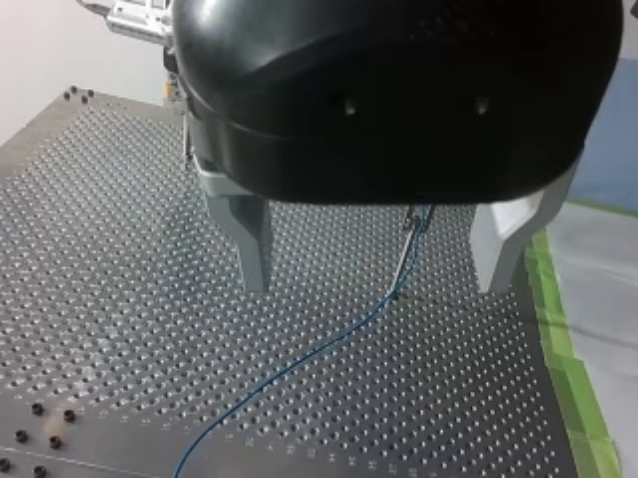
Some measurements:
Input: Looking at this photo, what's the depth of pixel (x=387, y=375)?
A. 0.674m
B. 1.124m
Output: A
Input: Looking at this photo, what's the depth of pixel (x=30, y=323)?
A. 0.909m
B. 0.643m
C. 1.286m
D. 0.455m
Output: B
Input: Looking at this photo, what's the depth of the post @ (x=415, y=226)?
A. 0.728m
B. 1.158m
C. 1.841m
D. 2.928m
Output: A
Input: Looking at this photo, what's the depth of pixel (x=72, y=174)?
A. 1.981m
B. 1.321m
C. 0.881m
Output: C
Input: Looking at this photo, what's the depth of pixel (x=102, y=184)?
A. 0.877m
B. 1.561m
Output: A
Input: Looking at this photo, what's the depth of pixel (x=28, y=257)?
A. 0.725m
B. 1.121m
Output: A
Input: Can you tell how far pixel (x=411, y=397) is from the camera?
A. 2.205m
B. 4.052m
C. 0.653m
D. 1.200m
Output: C
